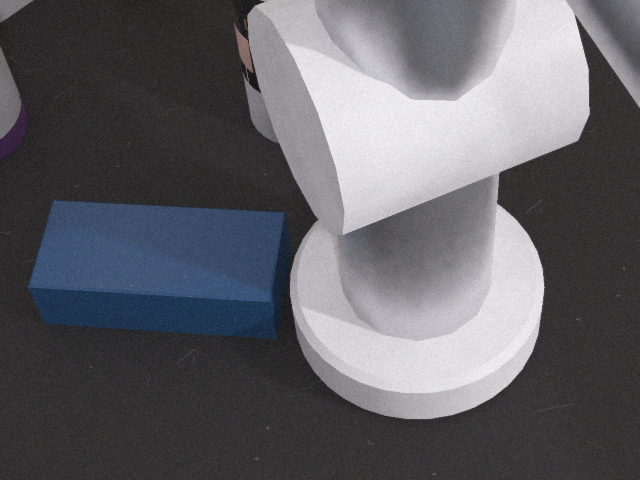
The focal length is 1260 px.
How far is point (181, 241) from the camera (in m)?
0.65
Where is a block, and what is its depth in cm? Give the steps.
Pixel: (162, 268)
Edges: (36, 259), (286, 276)
Apparent size = √((286 - 36)² + (276 - 259)²) = 251 px
True size ≈ 13.0 cm
Depth = focal length × true size / apparent size = 1260 × 13.0 / 251 = 65.3 cm
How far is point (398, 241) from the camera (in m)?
0.54
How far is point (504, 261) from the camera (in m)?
0.63
